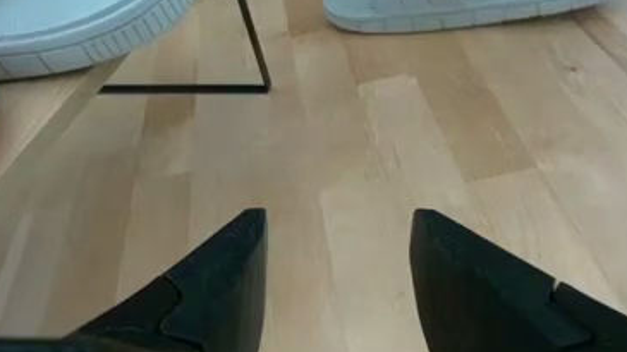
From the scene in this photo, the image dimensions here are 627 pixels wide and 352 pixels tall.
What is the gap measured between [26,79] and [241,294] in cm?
23.9

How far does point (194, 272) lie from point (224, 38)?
1.685 ft

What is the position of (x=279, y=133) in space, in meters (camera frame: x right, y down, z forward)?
(-0.028, -0.034, 0.438)

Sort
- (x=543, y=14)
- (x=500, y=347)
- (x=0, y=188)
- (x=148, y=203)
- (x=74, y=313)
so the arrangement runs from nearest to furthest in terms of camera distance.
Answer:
(x=500, y=347)
(x=0, y=188)
(x=74, y=313)
(x=148, y=203)
(x=543, y=14)

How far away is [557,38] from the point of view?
45.4 centimetres

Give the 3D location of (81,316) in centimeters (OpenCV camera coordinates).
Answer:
(-14.7, 8.9, 35.0)

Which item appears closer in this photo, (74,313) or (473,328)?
(473,328)

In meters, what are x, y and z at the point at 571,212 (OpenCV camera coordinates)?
(0.151, 0.021, 0.335)

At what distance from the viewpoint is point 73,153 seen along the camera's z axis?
1.551 feet

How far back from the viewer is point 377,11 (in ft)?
1.63

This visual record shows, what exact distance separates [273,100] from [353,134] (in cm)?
8.7

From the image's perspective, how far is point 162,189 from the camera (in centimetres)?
41.9

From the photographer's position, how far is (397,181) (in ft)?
1.24

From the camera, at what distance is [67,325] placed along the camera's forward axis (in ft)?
1.14

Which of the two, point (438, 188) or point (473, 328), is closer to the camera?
point (473, 328)

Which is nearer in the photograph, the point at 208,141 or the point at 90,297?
the point at 90,297

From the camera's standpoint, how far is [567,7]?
1.497 ft

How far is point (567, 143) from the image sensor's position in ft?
1.22

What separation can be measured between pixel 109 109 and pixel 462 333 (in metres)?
0.48

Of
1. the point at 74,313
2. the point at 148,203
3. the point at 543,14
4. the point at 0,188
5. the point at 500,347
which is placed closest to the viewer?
the point at 500,347

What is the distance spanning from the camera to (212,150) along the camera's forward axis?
44.0cm

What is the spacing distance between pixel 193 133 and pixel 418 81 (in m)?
0.19

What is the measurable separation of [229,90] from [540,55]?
0.856 feet
